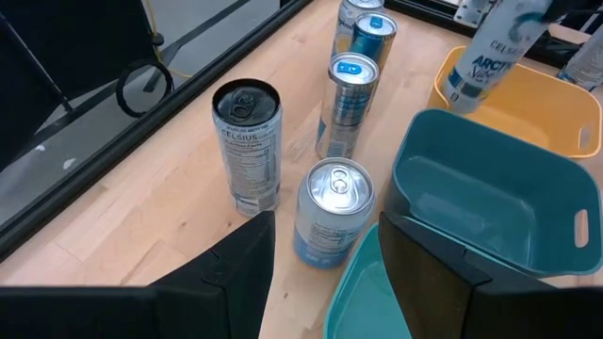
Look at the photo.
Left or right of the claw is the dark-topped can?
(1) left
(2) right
1
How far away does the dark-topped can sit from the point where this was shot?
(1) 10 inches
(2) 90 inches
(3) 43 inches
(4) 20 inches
1
